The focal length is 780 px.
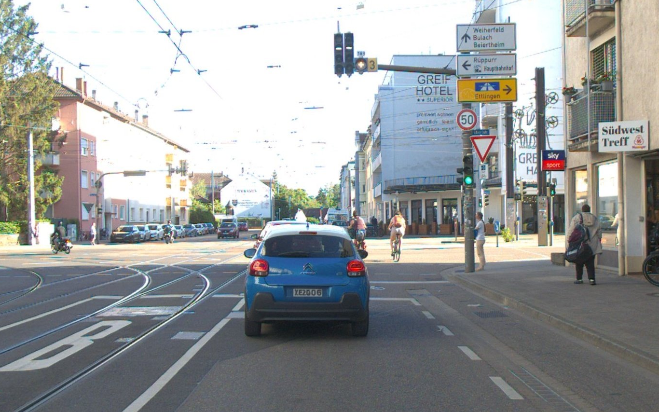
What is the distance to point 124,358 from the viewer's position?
8922 mm

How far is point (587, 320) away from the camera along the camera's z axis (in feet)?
35.0

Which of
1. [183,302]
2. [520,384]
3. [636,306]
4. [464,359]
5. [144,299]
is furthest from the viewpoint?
[144,299]

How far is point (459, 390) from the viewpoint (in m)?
7.23

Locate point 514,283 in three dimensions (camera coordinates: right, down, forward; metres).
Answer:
(3.96, 1.60, 16.55)

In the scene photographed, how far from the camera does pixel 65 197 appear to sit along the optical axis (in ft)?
228

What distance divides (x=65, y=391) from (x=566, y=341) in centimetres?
593

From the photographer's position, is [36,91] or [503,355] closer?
[503,355]

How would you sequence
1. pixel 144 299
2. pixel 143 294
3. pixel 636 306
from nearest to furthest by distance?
pixel 636 306, pixel 144 299, pixel 143 294

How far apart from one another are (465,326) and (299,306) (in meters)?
3.01

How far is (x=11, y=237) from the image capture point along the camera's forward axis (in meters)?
58.8

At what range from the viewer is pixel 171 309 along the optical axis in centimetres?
1371

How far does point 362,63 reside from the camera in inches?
858

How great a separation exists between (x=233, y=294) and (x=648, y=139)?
920 cm

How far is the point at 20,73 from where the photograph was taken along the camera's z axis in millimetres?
59085

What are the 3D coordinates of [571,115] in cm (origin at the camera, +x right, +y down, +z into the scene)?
(608, -217, 1929)

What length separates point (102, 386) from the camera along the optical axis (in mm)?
7396

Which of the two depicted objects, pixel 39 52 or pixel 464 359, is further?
pixel 39 52

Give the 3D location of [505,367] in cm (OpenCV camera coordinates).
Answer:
(190, 166, 830)

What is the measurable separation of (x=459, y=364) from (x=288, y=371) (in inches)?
72.8

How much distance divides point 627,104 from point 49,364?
1347 cm

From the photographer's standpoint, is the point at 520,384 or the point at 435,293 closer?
the point at 520,384

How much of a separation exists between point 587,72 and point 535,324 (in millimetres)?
10455
